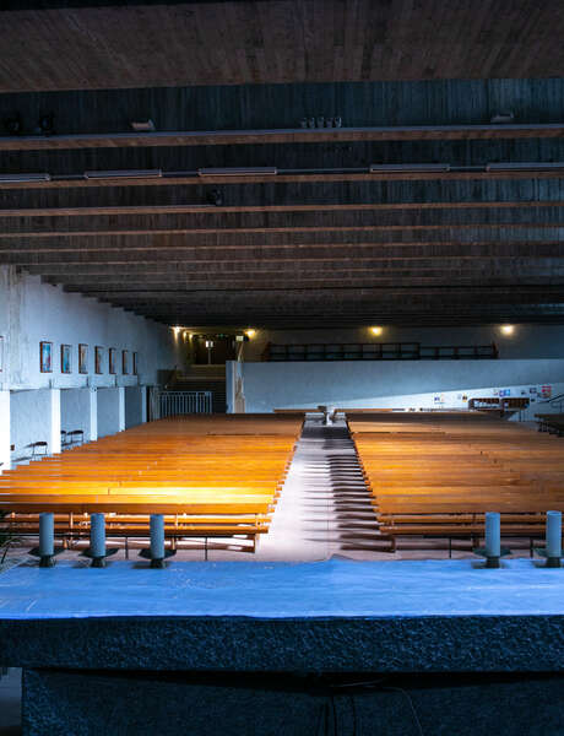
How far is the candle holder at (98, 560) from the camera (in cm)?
335.0
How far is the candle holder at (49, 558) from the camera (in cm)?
310.4
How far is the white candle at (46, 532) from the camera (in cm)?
329.1
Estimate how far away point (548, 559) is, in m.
2.673
